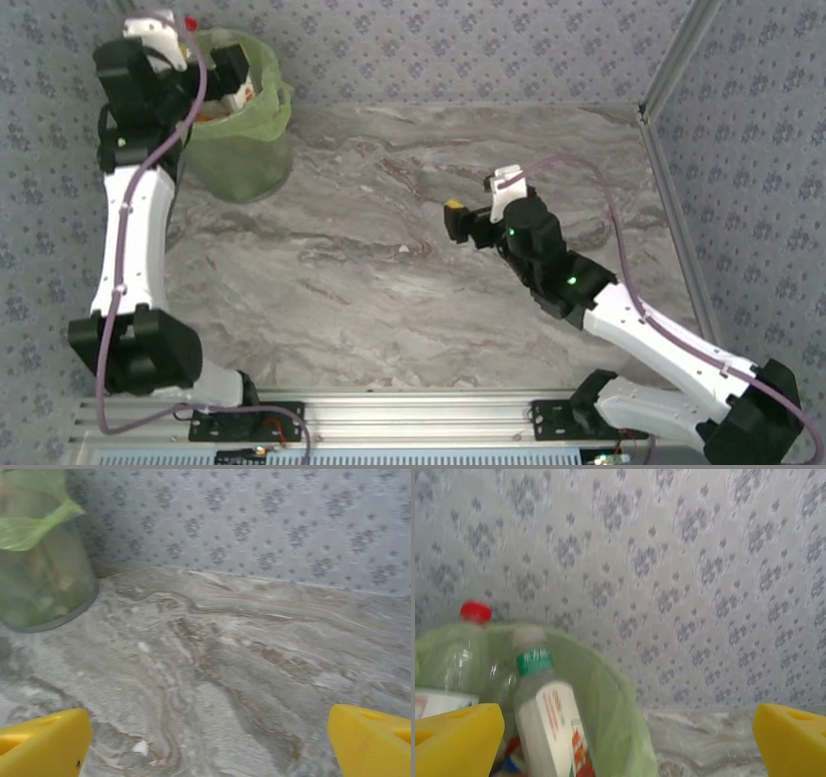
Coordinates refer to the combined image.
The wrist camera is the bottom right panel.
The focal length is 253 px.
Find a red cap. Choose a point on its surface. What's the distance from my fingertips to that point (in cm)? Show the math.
Where the fingertips would meet: pixel (627, 718), depth: about 9.3 cm
Red cap: pixel (475, 613), depth: about 28.9 cm
Ahead = object depth - fingertip depth = 28.9 - 9.3 = 19.6 cm
Right of the fingertips: about -17.3 cm
Down from the fingertips: about -4.7 cm
Distance = sqrt(ahead^2 + right^2 + down^2) = sqrt(19.6^2 + (-17.3)^2 + (-4.7)^2) = 26.6 cm
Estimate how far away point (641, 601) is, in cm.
43.4
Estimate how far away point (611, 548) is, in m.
0.37
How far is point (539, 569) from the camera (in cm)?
37.5
